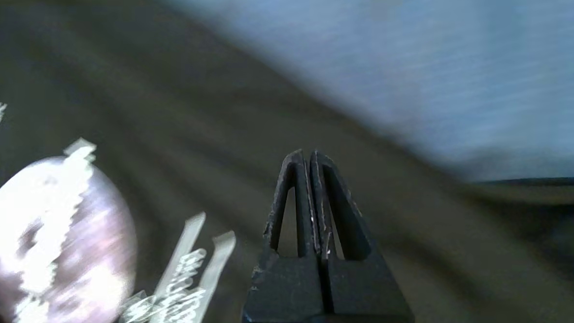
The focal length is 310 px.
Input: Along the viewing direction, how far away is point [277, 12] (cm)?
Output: 20.5 cm
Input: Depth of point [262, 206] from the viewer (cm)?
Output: 19.9 cm
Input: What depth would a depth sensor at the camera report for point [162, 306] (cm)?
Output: 20.4 cm
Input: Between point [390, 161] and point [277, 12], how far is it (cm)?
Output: 12.0 cm
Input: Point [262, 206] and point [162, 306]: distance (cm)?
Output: 9.6 cm
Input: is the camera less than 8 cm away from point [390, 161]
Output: nope
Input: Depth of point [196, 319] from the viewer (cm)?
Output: 19.9 cm
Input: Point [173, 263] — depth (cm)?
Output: 20.5 cm
